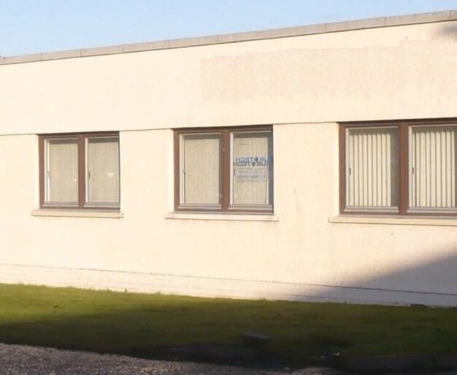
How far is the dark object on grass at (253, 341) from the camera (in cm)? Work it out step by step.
Opposite edges: (241, 338), (268, 341)
Real size ~ 33.3 cm
Size in pixels = sqrt((268 - 241)**2 + (341 - 338)**2) = 27 px
Focal length ~ 990 px
Distance = focal length * real size / size in pixels = 990 * 33.3 / 27 = 1221.0 cm
